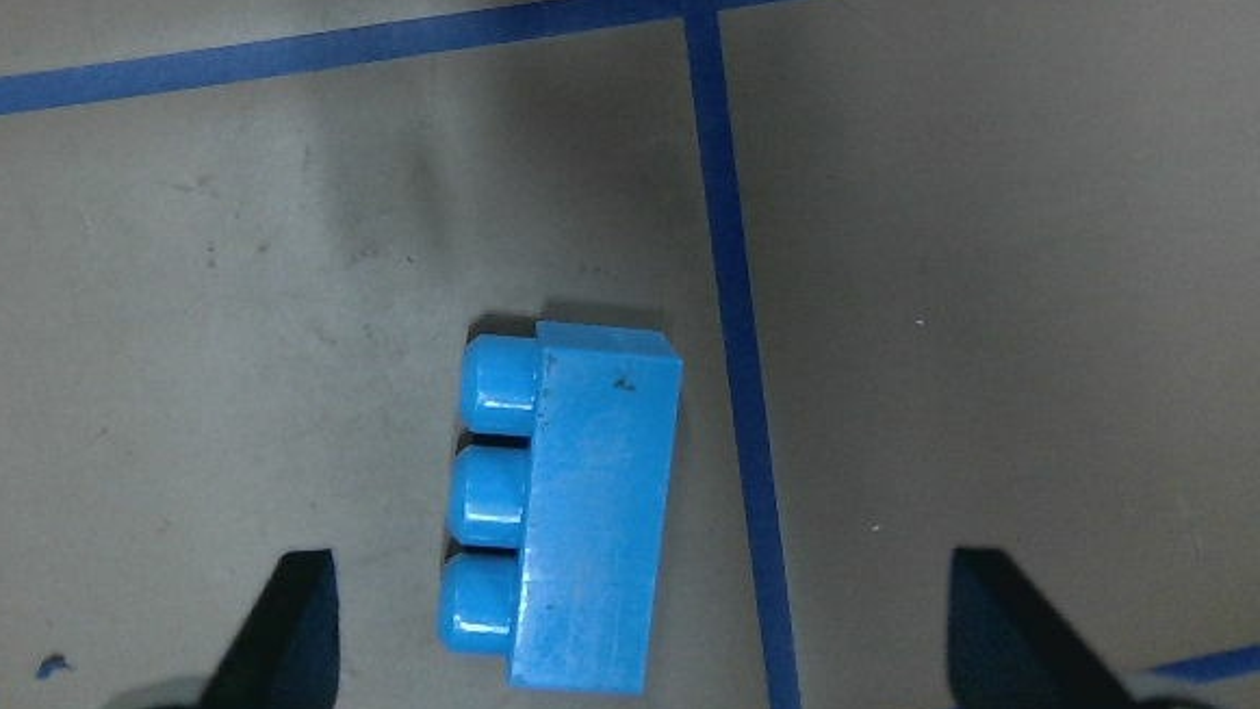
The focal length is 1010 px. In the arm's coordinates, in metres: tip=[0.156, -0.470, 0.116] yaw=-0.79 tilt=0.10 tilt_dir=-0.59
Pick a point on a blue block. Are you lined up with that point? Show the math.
Blue block: at (549, 586)
Spot straight below the gripper: (582, 390)
Gap right in the image: about -0.010 m
Gap up in the image: about -0.053 m
Image right, in the arm's axes = (cos(yaw), sin(yaw)) = (cos(-0.79), sin(-0.79)) = (0.704, -0.710)
Image up, in the arm's axes = (-sin(yaw), cos(yaw)) = (0.710, 0.704)
Move = gap right * image right + gap up * image up = -0.010 * (0.704, -0.710) + (-0.053) * (0.710, 0.704) = (-0.045, -0.030) m
New position = tip + move = (0.156, -0.470) + (-0.045, -0.030) = (0.111, -0.500) m
Length of the move = sqrt((-0.045)^2 + (-0.030)^2) = 0.054 m
Lined up (within 0.02 m)? 0.054 >= 0.02, so no
